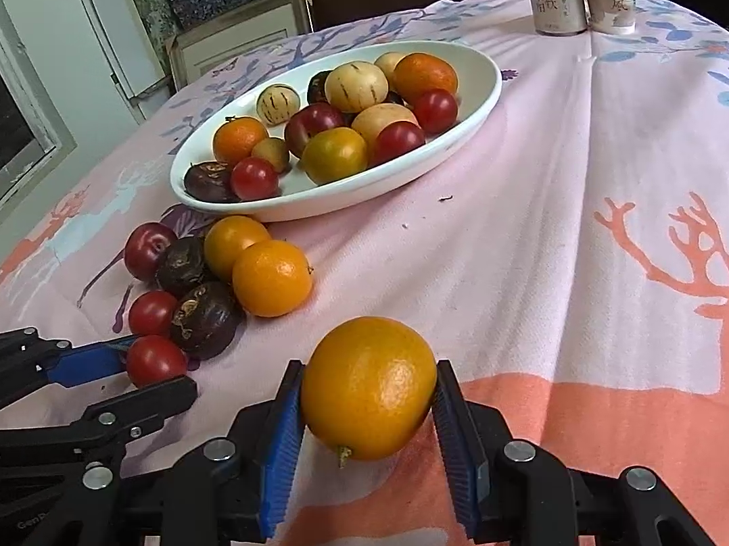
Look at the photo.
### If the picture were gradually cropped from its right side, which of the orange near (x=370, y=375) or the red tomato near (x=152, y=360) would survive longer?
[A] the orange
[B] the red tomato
[B]

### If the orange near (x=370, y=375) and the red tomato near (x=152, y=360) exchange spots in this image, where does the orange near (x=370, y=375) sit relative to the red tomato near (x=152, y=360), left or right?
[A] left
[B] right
[A]

